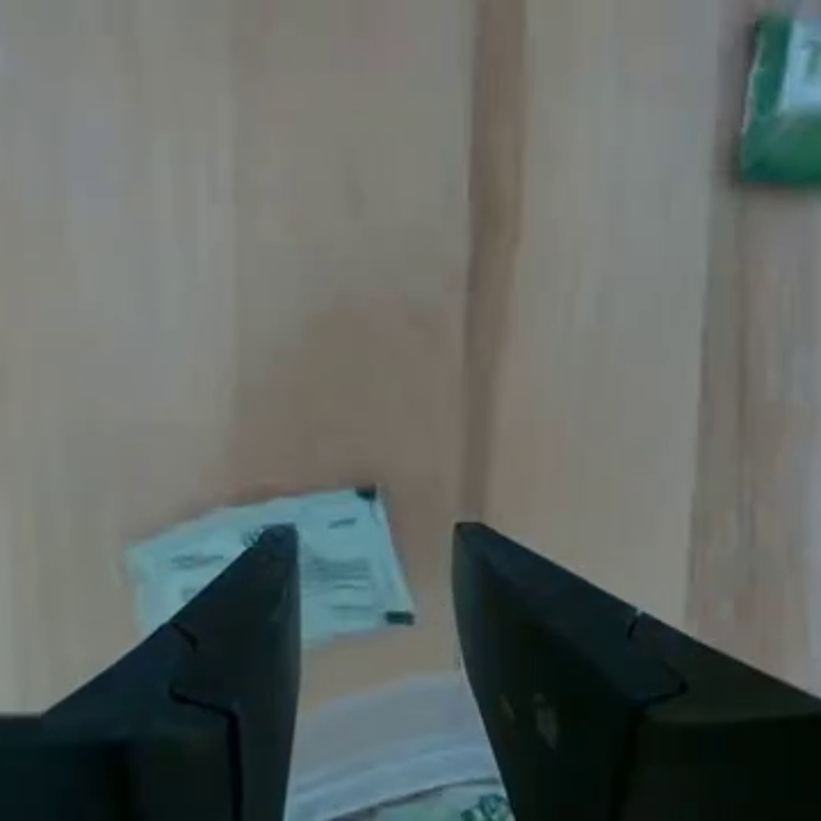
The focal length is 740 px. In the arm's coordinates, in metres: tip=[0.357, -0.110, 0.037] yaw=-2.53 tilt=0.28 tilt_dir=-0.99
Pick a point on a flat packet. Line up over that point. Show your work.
Flat packet: pixel (347, 562)
Where the gripper would land: (352, 502)
Gap right in the picture ≈ -0.001 m
Gap up in the picture ≈ -0.012 m
Picture right, in the arm's axes = (cos(yaw), sin(yaw)) = (cos(-2.53), sin(-2.53)) = (-0.819, -0.574)
Picture up, in the arm's axes = (-sin(yaw), cos(yaw)) = (0.574, -0.819)
Move = gap right × picture right + gap up × picture up = -0.001 × (-0.819, -0.574) + (-0.012) × (0.574, -0.819) = (-0.006, 0.010) m
New position = tip + move = (0.357, -0.110) + (-0.006, 0.010) = (0.351, -0.100) m
Distance to move = √((-0.006)² + 0.010²) = 0.012 m
Lined up to begin with (within 0.02 m)? 0.012 < 0.02, so yes
